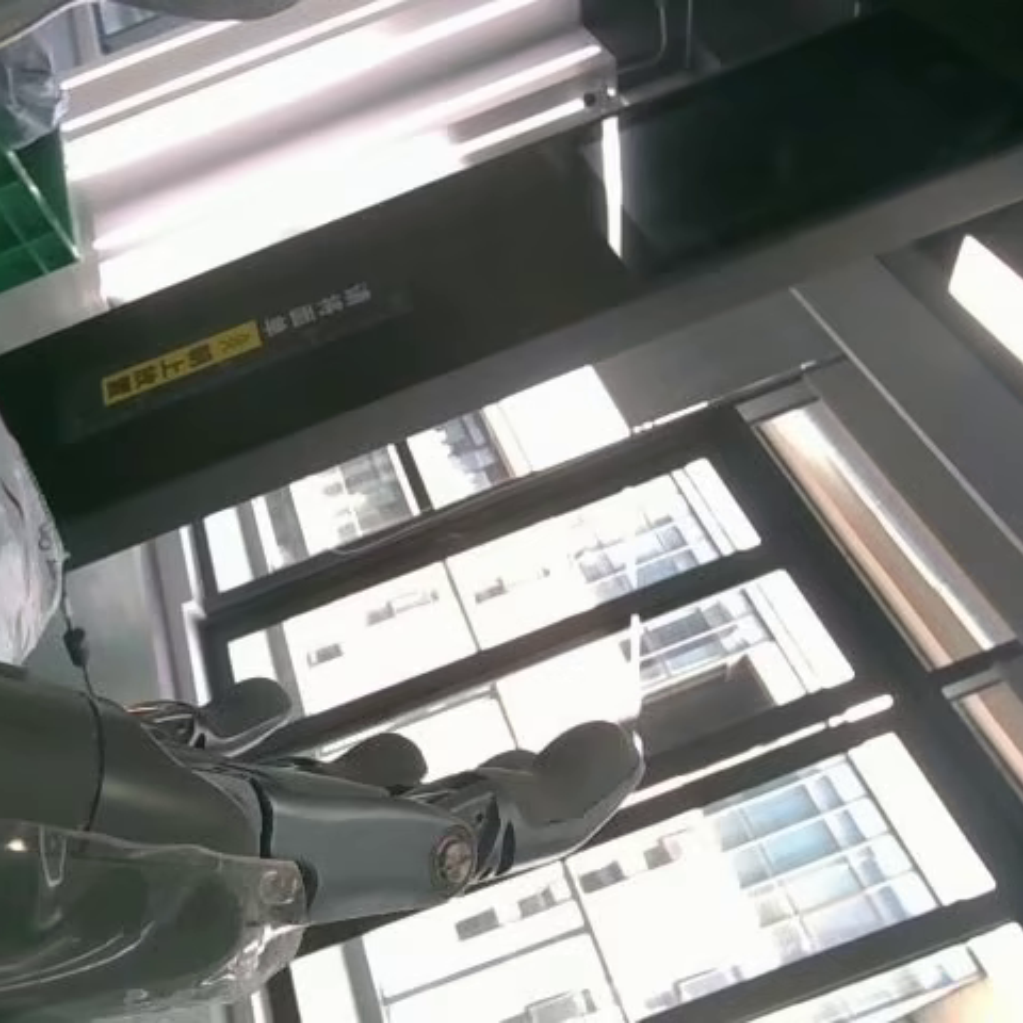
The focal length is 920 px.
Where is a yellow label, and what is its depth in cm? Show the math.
Pixel: (199, 356)
Edges: (103, 394), (259, 332)
Size in pixels = √((259 - 103)² + (394 - 332)²) = 168 px
Real size ≈ 8.6 cm
Distance = focal length × real size / size in pixels = 920 × 8.6 / 168 = 47.1 cm
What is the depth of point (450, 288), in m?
0.452
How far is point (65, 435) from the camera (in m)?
0.458
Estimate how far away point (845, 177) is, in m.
0.432
